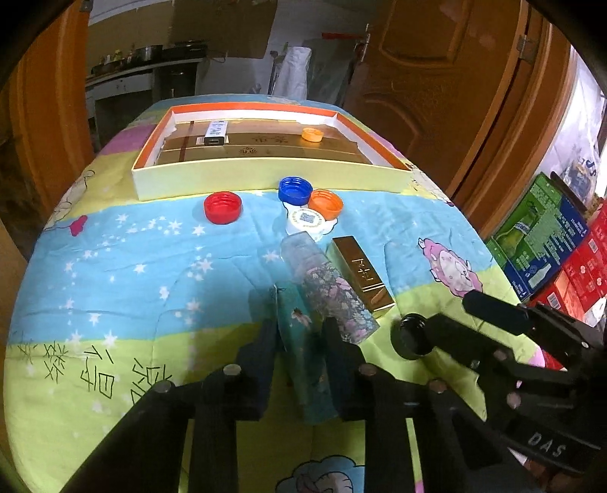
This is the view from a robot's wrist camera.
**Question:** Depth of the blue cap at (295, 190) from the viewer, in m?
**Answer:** Approx. 0.202 m

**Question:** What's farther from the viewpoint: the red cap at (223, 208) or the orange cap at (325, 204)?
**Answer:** The orange cap

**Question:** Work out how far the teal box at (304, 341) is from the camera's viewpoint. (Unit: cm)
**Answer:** Approx. 11.2 cm

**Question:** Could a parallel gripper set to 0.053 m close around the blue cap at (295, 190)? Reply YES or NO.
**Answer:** YES

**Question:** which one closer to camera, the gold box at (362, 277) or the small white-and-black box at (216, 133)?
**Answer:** The gold box

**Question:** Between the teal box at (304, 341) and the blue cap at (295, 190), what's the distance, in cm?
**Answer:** Approx. 13.9 cm

